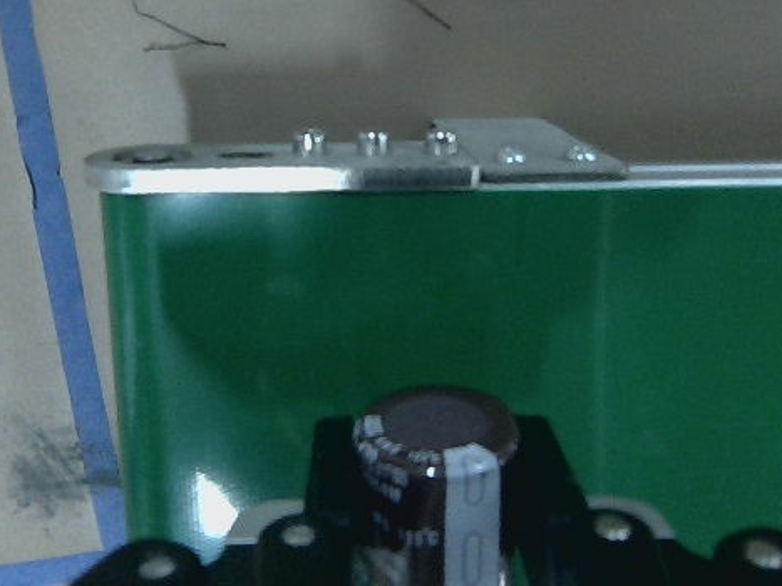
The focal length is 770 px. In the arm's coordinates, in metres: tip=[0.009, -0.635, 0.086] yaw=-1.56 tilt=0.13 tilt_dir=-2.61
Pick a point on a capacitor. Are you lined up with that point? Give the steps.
Capacitor: pixel (437, 447)
Going straight down, the gripper lands at: (429, 464)
Gap right in the picture ≈ -0.003 m
Gap up in the picture ≈ 0.025 m
Picture right, in the arm's axes = (cos(yaw), sin(yaw)) = (cos(-1.56), sin(-1.56)) = (0.011, -1.000)
Picture up, in the arm's axes = (-sin(yaw), cos(yaw)) = (1.000, 0.011)
Move = gap right × picture right + gap up × picture up = -0.003 × (0.011, -1.000) + 0.025 × (1.000, 0.011) = (0.025, 0.003) m
Goal = tip + move = (0.009, -0.635) + (0.025, 0.003) = (0.034, -0.632) m
Length of the move = √(0.025² + 0.003²) = 0.025 m
Lined up (within 0.02 m)? 0.025 ≥ 0.02, so no
